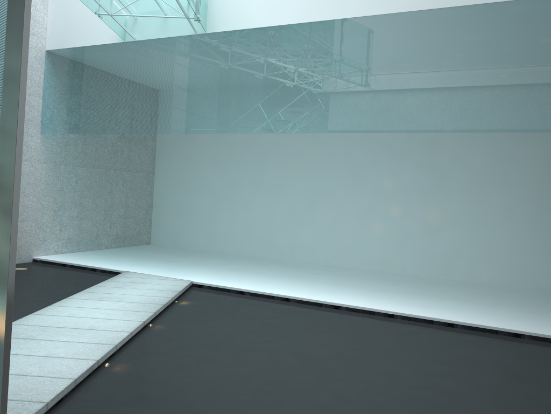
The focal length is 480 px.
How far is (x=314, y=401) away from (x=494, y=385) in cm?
113

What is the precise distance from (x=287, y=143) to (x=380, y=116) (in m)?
2.98

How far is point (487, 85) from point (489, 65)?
0.56 feet

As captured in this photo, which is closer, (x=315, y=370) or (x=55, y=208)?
(x=315, y=370)

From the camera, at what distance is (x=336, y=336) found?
3551 mm

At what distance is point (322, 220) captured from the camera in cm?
691

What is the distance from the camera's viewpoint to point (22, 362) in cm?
254

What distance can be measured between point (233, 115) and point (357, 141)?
2.39 metres

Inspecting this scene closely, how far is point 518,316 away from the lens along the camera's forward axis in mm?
4280

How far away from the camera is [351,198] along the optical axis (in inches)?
265

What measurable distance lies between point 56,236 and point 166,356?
4174mm

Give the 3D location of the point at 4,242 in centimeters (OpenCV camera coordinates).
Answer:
(-101, 19, 177)

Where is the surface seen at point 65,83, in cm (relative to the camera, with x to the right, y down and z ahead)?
(-262, -133, 595)

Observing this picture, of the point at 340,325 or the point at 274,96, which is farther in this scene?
the point at 274,96

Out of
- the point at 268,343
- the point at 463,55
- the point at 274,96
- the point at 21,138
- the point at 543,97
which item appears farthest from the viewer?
the point at 274,96

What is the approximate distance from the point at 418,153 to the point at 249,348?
413 centimetres

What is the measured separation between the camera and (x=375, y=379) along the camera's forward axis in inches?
108

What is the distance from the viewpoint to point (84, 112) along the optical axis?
5807 mm

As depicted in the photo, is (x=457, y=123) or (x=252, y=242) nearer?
(x=457, y=123)

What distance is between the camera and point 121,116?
18.2ft

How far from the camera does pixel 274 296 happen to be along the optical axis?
15.3 ft

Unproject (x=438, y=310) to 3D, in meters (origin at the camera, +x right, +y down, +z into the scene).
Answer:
(1.48, 1.09, 4.34)

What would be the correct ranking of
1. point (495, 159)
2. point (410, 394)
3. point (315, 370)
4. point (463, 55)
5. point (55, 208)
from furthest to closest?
point (55, 208) → point (495, 159) → point (463, 55) → point (315, 370) → point (410, 394)
